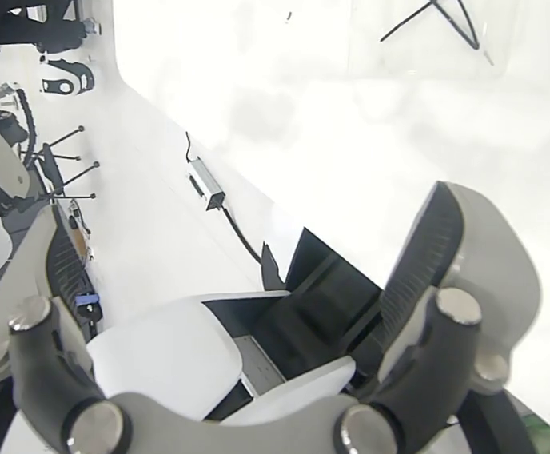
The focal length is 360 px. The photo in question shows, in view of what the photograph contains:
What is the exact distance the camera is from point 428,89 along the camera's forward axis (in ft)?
0.89

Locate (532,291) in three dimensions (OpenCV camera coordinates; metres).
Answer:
(0.053, 0.012, 0.083)

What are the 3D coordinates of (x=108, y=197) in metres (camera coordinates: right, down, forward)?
(-1.669, -0.310, 3.361)

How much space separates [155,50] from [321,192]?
38.6cm

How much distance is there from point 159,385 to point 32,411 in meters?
0.43

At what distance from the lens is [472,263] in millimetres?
83

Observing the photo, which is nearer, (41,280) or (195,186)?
(41,280)

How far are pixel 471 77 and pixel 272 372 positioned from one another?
0.69m

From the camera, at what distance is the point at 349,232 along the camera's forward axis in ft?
1.25

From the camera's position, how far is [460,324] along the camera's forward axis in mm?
74

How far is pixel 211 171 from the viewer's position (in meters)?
1.80

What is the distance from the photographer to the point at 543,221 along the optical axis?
25.6cm

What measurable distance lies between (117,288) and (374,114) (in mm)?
4303

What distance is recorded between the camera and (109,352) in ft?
1.53

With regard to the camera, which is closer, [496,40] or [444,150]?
[496,40]

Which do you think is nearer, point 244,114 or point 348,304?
point 244,114

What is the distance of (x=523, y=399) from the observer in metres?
0.31

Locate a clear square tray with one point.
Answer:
[380, 59]
